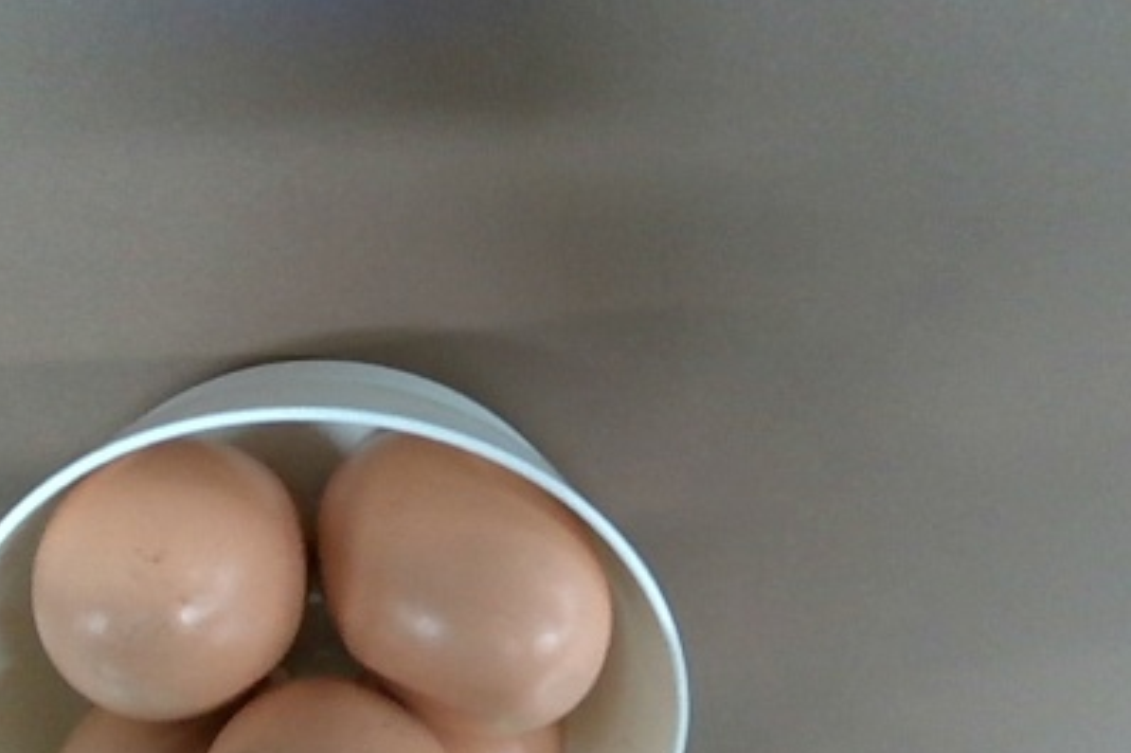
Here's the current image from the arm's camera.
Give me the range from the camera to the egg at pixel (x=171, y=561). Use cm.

It's about 16.0cm away.

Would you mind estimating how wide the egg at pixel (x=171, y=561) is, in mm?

That'd be about 41mm.

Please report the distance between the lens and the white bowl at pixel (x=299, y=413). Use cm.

Estimated at 16.5cm.

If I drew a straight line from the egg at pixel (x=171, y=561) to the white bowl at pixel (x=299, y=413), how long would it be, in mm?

The distance is about 29mm.

